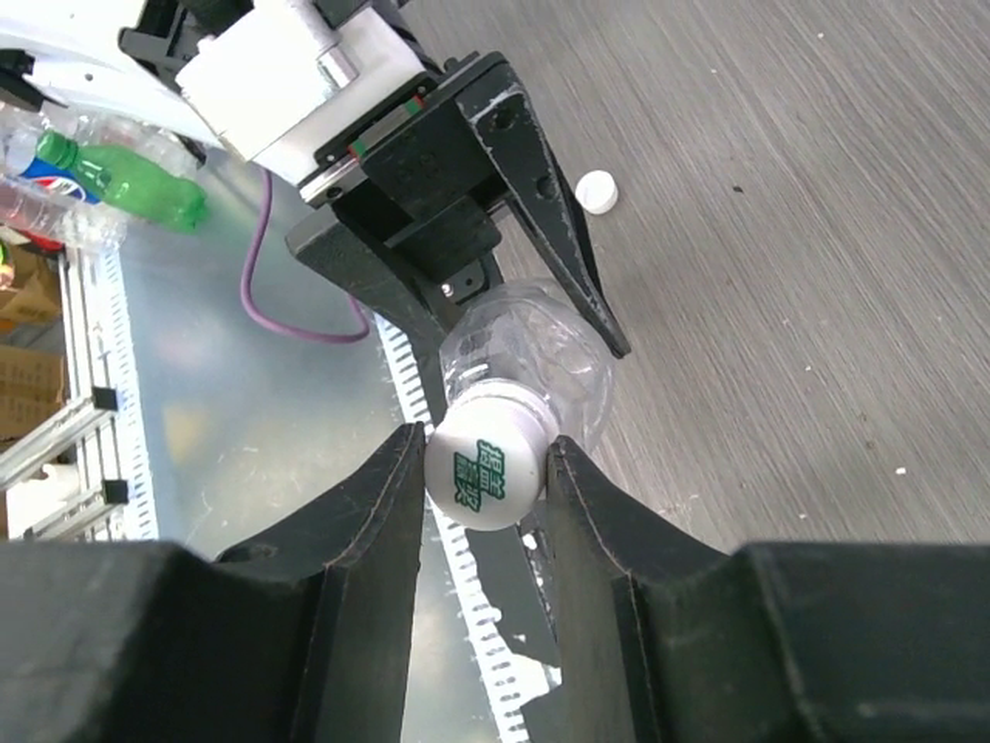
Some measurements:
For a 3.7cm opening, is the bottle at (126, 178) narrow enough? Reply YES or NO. NO
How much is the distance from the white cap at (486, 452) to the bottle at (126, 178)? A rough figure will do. They're about 65cm apart.
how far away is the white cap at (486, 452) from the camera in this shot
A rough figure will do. Around 14cm.
